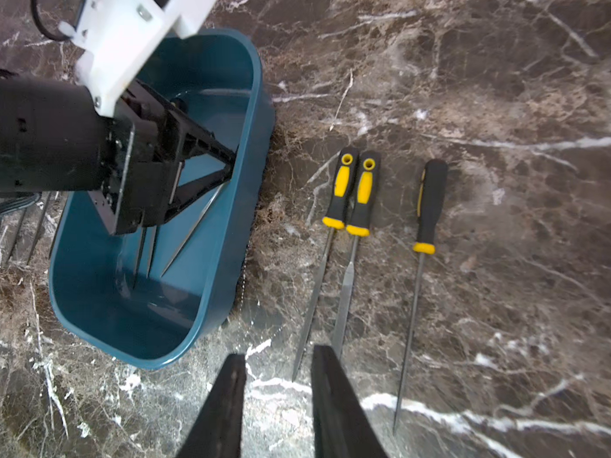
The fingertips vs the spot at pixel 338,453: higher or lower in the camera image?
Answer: higher
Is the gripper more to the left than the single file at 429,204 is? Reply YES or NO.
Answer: YES
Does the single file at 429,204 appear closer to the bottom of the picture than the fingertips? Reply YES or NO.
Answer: NO
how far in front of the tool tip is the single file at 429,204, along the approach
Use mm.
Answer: 120 millimetres
